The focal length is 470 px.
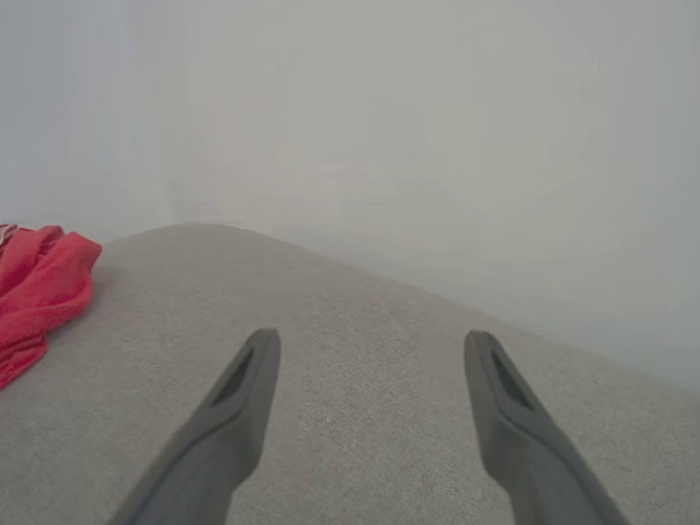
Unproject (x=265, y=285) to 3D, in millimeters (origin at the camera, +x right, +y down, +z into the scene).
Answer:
(-77, 21, 433)

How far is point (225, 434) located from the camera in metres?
0.08

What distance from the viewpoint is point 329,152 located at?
2.080 ft

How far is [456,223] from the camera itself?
1.791ft

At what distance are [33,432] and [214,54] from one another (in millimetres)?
599

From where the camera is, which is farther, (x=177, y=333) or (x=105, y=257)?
(x=105, y=257)

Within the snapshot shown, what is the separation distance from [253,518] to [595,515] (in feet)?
0.66

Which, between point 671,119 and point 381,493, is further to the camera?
point 671,119

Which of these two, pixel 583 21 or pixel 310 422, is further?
pixel 583 21

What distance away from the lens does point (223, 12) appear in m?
0.67

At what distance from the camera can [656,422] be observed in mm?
282

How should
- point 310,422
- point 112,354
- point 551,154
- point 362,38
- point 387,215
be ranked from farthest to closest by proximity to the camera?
point 387,215, point 362,38, point 551,154, point 112,354, point 310,422

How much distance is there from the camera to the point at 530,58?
42.8 centimetres

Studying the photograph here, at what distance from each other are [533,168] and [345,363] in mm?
283

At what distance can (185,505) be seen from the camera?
0.07 meters

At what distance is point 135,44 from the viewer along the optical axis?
85.2 centimetres

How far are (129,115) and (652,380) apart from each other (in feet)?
3.10

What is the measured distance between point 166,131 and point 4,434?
0.71 meters

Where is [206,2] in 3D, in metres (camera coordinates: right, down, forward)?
(-0.206, -0.375, 0.681)

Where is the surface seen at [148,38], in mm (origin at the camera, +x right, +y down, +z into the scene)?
(-345, -386, 816)

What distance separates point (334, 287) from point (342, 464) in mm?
200

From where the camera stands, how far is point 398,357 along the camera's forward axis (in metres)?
0.34

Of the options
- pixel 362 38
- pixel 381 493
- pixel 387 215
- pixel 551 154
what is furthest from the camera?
pixel 387 215
